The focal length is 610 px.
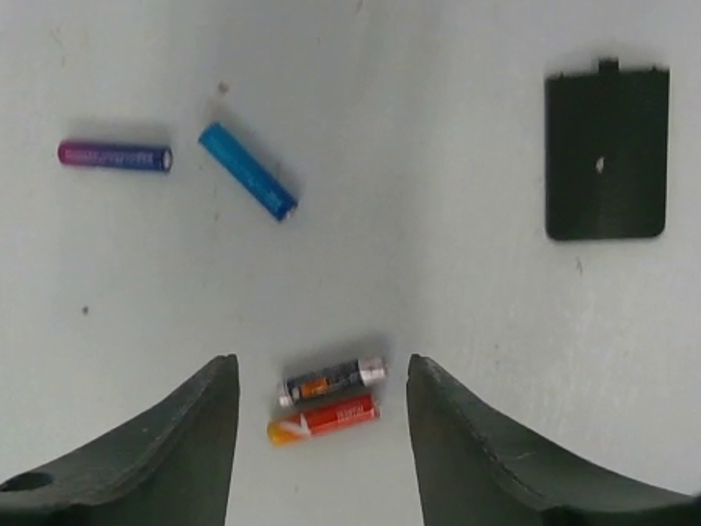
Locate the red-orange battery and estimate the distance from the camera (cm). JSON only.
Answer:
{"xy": [321, 421], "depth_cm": 22.3}

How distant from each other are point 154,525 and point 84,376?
18.9cm

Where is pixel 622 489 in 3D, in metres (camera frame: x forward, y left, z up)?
(0.071, -0.032, -0.027)

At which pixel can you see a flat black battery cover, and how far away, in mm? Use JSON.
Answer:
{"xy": [607, 152], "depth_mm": 206}

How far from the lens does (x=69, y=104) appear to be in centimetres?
23.5

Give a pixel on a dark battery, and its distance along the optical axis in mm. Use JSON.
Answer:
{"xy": [331, 377], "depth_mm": 222}

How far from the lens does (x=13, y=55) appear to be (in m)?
0.24

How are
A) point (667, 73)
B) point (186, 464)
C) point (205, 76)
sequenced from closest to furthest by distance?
point (186, 464) → point (667, 73) → point (205, 76)

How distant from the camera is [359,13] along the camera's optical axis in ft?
0.72

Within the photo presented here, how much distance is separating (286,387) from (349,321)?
0.03 metres

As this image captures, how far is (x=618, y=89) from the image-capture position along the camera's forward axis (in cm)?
20.5

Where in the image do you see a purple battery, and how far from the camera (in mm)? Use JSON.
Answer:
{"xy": [115, 155], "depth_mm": 226}

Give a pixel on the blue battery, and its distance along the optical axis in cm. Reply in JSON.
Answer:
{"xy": [248, 171], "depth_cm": 22.0}

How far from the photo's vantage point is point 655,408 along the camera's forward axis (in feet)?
0.71

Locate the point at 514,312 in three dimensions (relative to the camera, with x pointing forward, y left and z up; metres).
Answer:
(0.220, -0.059, -0.018)

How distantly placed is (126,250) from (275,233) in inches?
2.41

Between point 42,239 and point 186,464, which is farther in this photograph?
point 42,239

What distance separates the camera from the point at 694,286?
0.21 meters

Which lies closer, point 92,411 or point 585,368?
point 585,368

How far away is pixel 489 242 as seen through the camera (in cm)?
21.9

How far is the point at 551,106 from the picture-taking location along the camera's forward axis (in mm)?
210

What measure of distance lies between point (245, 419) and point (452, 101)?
5.62 inches
